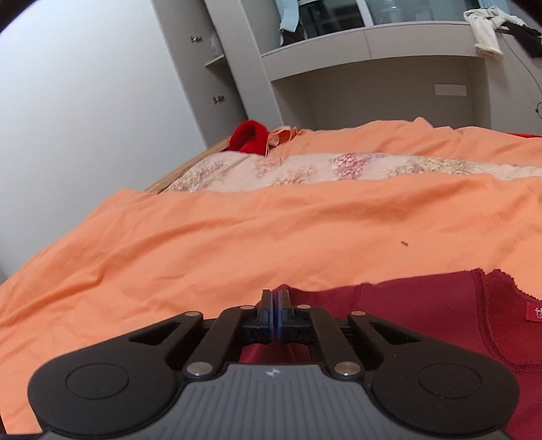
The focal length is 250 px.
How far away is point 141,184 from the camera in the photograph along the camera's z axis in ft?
4.723

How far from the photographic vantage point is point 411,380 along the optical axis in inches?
1.93

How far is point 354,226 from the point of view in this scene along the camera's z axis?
26.7cm

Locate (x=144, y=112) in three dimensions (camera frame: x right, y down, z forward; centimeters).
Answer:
(-85.8, -82.0, 134.4)

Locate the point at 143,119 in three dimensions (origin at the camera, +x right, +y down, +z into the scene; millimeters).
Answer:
(-859, -769, 1350)

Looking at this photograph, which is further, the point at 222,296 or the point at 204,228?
the point at 204,228

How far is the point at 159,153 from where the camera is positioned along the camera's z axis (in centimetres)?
149.5

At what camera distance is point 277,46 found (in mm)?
1435

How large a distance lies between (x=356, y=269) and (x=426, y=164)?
287 mm

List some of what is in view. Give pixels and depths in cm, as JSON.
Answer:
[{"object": "orange bed", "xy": [237, 237], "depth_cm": 31.3}, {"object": "dark red garment", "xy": [423, 315], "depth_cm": 14.0}]

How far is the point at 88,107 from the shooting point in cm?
103.2

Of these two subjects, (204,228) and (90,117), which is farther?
(90,117)

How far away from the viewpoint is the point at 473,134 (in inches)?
22.80

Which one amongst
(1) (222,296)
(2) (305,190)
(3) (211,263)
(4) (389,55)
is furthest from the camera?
(4) (389,55)

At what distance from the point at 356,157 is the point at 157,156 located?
56.02 inches

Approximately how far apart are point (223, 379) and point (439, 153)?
30.21 inches

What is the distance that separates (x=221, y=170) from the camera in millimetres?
727

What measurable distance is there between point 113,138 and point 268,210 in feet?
4.703
